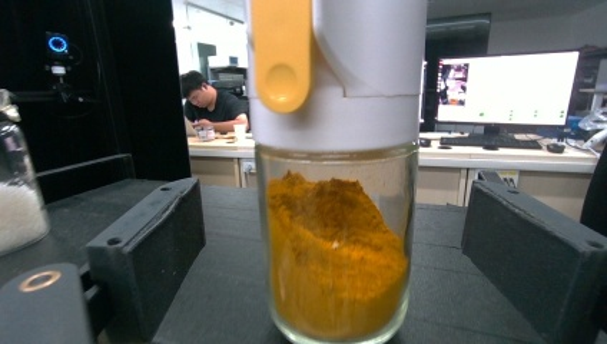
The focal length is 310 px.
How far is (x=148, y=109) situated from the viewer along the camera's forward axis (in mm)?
1292

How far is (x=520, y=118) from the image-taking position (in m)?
1.463

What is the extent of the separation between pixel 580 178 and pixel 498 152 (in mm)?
280

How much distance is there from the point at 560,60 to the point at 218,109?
1903mm

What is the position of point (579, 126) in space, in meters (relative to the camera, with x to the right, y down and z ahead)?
(1.441, -0.235, 1.615)

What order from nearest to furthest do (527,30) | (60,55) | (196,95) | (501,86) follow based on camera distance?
1. (60,55)
2. (501,86)
3. (196,95)
4. (527,30)

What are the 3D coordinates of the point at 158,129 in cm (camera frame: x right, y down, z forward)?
(-60.9, -17.7, 130.3)

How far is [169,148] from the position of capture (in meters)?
1.311

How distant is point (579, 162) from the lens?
114.5cm

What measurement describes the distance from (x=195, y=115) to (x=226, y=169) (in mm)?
777

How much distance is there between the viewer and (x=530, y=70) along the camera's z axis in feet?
4.667

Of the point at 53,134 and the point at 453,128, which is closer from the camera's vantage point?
the point at 53,134

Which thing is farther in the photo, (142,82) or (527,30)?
(527,30)

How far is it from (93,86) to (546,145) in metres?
1.939

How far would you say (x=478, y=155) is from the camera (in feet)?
4.043

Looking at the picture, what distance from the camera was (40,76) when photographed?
45.31 inches

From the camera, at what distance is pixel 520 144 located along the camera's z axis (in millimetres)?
1368

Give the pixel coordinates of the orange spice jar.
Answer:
(337,215)
